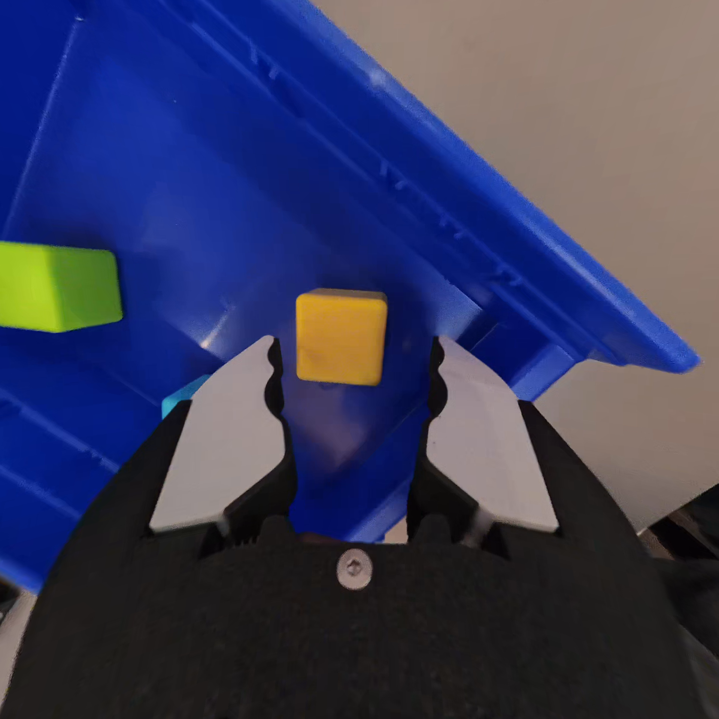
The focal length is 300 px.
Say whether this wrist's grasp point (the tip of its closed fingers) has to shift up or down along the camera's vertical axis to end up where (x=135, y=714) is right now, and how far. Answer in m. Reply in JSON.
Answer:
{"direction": "down", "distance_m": 0.052}

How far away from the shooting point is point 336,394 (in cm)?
19.5

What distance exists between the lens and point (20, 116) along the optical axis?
0.504 ft

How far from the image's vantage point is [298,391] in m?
0.196

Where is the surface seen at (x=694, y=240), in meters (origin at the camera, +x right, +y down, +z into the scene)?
(0.171, -0.060, 0.154)

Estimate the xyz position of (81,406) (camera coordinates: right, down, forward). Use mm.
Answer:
(-162, 27, 175)

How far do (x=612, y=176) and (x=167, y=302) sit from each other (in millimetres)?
253

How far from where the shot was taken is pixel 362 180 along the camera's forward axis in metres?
0.124

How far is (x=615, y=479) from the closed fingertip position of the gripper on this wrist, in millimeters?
197

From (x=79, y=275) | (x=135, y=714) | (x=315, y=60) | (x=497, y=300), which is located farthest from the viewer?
(x=79, y=275)

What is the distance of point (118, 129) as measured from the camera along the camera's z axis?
161 millimetres

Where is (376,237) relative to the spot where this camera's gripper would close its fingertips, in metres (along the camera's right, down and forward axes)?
(0.011, -0.057, 0.022)

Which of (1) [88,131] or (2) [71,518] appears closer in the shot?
(2) [71,518]

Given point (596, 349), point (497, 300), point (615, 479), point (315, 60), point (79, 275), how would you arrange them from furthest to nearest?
point (615, 479) → point (79, 275) → point (497, 300) → point (596, 349) → point (315, 60)

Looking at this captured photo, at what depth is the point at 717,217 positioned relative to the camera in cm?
15.0

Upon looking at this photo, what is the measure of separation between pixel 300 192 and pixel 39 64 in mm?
137

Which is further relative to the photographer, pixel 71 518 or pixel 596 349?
pixel 71 518

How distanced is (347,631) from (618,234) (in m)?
0.205

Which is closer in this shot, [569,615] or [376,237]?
[569,615]

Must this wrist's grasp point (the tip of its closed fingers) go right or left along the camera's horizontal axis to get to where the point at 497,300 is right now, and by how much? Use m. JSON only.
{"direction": "right", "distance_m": 0.063}

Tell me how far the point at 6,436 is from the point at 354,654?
0.197 m

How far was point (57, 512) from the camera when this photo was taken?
5.38 inches

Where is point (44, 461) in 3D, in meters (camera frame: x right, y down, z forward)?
(-0.153, 0.050, 0.146)

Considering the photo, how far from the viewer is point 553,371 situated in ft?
0.422

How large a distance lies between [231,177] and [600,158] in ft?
0.615

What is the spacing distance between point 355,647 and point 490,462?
1.80 inches

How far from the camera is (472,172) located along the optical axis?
0.216 feet
